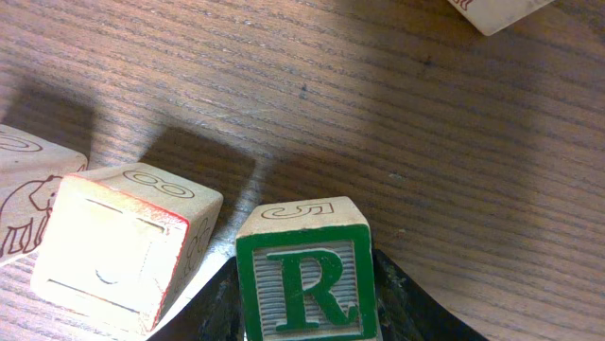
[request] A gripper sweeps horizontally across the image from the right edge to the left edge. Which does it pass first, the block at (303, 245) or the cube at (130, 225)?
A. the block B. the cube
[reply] A
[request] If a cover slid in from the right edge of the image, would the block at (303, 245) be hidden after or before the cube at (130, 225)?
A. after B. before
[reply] B
